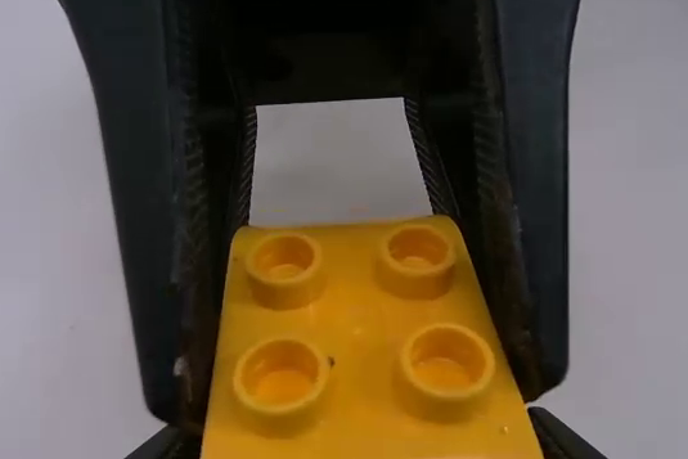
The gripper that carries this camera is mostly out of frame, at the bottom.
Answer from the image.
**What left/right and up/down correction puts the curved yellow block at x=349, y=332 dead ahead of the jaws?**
Left 0.1 in, then up 1.6 in.

